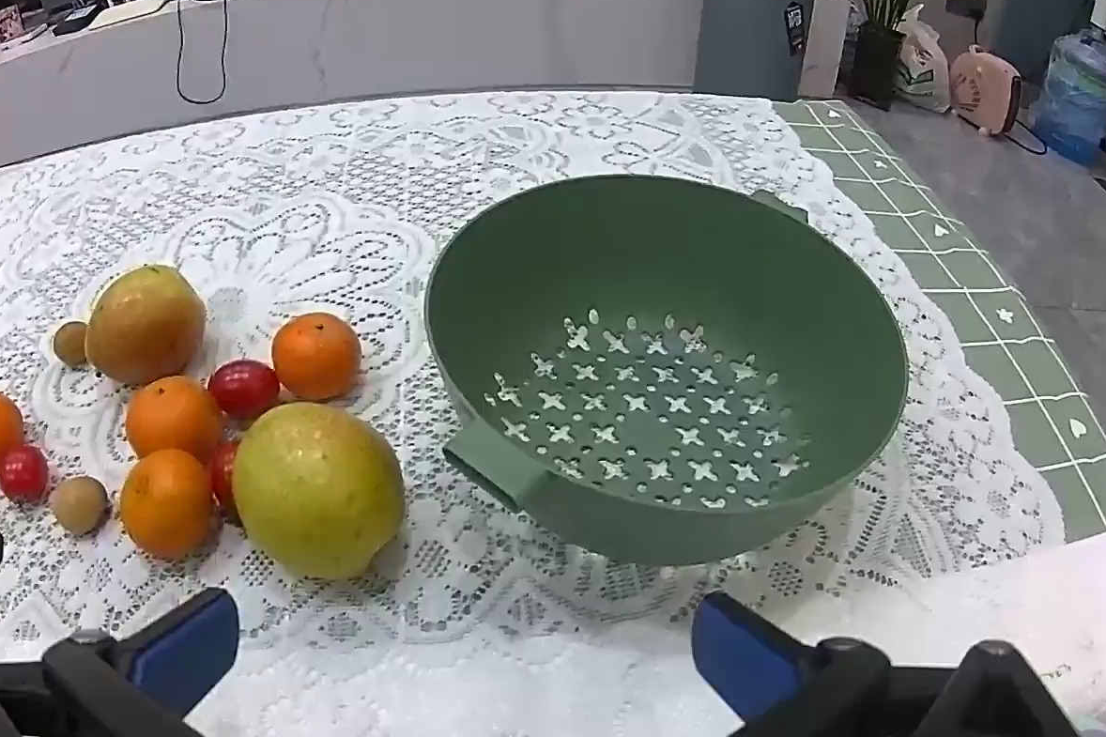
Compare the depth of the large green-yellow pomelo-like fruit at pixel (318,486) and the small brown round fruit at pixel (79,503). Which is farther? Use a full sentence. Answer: Of the pair the large green-yellow pomelo-like fruit at pixel (318,486) and the small brown round fruit at pixel (79,503), the one farther out is the small brown round fruit.
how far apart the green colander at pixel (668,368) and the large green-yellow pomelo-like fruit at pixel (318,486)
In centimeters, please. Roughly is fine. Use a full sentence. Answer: A string stretched from the green colander at pixel (668,368) to the large green-yellow pomelo-like fruit at pixel (318,486) would measure 20 cm.
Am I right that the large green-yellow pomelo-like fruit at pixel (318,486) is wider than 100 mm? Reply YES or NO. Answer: NO
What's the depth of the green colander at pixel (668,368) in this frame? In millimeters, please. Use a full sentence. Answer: The green colander at pixel (668,368) sits 356 mm from the camera.
